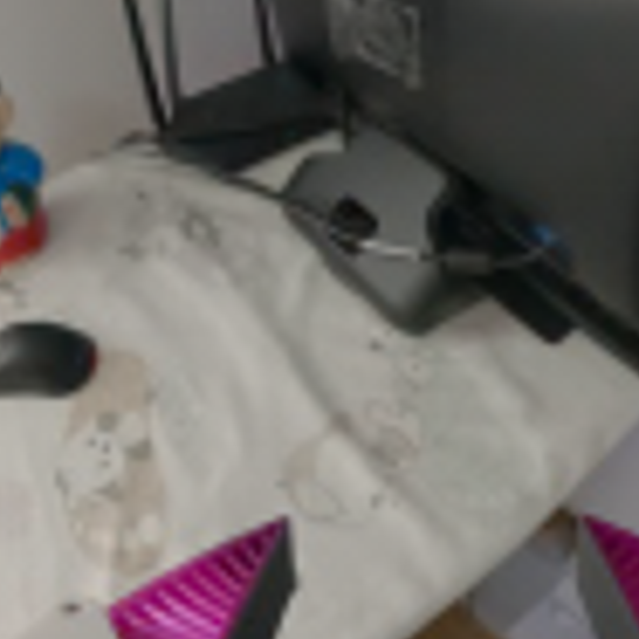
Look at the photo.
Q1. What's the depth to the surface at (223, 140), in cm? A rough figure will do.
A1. 66 centimetres

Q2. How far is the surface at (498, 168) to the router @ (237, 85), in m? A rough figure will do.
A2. 0.45 metres

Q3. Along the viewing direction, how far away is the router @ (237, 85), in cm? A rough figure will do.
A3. 73 centimetres

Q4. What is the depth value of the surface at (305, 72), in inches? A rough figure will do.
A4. 24 inches

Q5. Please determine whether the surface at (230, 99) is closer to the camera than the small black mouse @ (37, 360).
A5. no

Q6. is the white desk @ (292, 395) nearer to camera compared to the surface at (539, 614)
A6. yes

